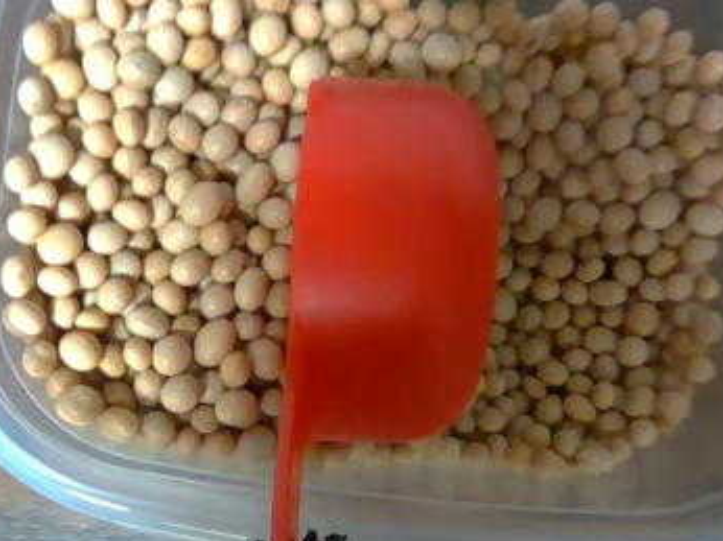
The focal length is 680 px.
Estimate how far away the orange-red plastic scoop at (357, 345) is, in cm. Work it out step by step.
Physical size: about 3.0 cm
Endpoints: (289, 341), (483, 355)
Apparent size = sqrt((483 - 289)^2 + (355 - 341)^2) = 195 px
Distance = focal length * physical size / apparent size = 680 * 3.0 / 195 = 10.5 cm
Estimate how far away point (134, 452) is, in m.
0.12
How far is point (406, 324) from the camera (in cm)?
9.8
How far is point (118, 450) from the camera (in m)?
0.12
